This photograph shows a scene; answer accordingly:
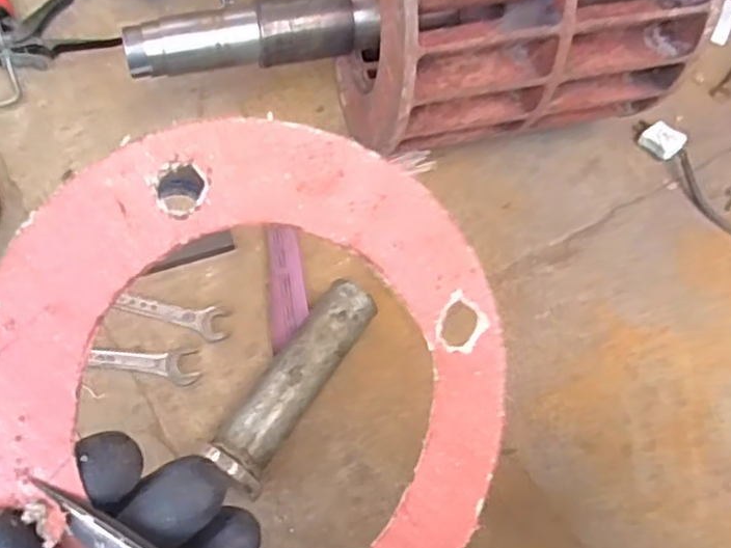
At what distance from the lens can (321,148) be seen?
7.29 inches

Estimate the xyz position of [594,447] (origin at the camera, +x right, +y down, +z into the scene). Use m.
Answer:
(0.239, 0.192, 0.745)

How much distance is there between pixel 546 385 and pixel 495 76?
340mm

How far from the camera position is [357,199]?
0.619ft

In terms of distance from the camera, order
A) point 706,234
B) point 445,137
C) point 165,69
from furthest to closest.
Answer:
point 706,234 > point 445,137 > point 165,69

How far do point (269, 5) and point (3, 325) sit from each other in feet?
2.078

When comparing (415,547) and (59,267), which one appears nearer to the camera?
(59,267)

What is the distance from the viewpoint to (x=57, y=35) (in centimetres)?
88.3

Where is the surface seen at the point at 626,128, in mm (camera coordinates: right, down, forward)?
(322, -178, 936)

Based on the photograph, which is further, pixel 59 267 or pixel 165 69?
pixel 165 69

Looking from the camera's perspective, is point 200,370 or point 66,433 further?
point 200,370

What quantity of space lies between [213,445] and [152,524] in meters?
0.464

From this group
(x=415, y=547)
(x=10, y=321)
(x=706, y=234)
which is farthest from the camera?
(x=706, y=234)

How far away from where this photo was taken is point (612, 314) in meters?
0.820

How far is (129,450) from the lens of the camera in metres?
0.166

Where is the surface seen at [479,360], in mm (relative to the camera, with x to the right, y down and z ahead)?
(33, 28, 208)

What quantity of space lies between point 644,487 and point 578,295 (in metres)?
0.224

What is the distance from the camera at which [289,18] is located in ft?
2.344

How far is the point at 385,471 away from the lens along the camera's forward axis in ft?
2.204

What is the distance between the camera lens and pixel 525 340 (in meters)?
0.805

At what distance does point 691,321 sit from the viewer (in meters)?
0.832

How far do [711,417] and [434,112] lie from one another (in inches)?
17.67

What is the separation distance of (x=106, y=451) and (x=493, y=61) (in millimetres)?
670
